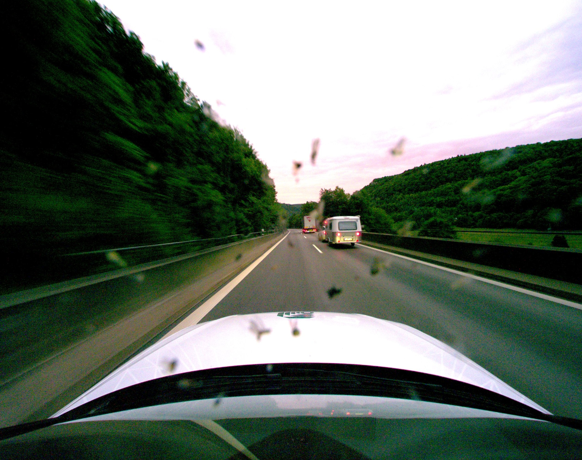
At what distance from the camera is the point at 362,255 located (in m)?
11.6

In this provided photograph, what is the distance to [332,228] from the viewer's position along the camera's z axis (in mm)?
15680

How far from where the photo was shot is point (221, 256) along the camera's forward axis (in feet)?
27.6

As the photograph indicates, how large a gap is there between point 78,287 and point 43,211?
570cm

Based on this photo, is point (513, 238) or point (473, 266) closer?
point (513, 238)

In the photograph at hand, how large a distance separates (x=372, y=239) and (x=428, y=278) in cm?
1178

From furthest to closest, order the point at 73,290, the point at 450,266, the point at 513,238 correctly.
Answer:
the point at 450,266 → the point at 513,238 → the point at 73,290

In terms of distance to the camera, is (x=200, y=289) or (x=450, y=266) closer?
(x=200, y=289)

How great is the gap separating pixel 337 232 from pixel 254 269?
7.50 metres

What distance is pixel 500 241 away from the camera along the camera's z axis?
714 cm

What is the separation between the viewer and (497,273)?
609 centimetres

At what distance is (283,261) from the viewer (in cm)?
1006

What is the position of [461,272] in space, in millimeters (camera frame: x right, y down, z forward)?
(5369, 1304, 7018)

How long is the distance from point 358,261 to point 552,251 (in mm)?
5531

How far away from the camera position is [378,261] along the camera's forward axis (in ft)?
31.0

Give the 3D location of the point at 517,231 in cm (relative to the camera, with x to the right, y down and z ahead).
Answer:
(643, 5, 632)

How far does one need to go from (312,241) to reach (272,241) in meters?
4.22

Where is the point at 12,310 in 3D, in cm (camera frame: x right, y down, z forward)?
(-270, 77, 220)

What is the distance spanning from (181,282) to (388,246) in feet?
40.5

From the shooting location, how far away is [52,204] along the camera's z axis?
548 cm

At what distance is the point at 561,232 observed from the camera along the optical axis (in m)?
5.25

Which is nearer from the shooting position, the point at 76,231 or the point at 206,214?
the point at 76,231

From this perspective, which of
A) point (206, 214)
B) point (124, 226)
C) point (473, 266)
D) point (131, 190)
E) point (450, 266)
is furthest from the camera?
point (206, 214)
